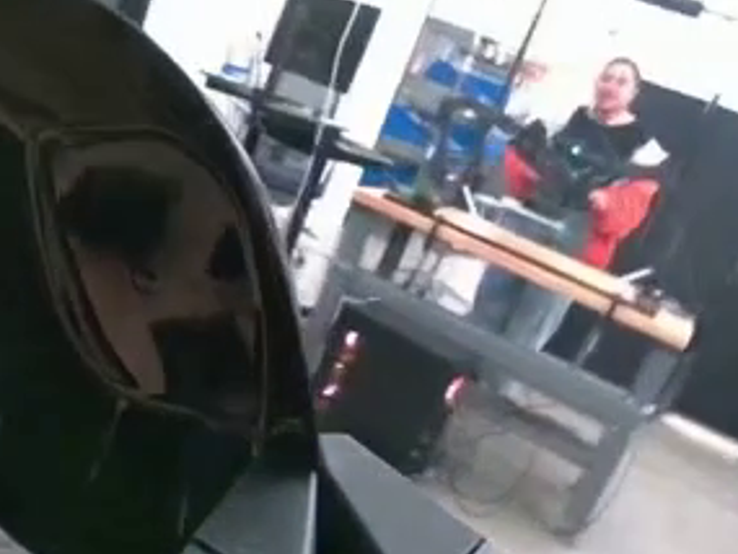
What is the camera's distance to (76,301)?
0.414 ft

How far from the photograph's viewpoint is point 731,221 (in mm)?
4832

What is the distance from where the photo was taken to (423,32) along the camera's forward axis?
16.205ft

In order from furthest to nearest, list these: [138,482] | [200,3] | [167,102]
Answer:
[200,3]
[138,482]
[167,102]

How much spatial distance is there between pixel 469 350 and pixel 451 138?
1.010m

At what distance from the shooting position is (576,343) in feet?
11.476

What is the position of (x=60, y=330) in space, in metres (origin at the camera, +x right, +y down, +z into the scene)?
(-0.049, 0.008, 0.128)

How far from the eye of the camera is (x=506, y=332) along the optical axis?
346.5 centimetres

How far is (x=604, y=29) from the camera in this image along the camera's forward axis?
3.609m

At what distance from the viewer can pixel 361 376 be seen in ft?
9.658

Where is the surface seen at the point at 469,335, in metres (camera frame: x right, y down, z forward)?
(0.347, 0.210, 3.061)

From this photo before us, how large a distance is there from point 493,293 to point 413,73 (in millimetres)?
1957

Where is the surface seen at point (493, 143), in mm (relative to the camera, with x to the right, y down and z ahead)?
(480, -528, 3495)

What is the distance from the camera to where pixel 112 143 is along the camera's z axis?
0.115m

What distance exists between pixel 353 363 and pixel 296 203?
848 mm

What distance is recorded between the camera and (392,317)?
9.775 ft

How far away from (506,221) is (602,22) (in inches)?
36.72

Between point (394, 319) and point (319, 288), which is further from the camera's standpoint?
point (319, 288)

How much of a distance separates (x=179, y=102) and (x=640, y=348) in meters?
3.345

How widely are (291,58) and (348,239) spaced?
82.6cm

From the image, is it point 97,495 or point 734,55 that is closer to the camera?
point 97,495

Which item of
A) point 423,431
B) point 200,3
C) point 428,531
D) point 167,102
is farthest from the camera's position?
point 200,3

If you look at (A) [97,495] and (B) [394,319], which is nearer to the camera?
(A) [97,495]
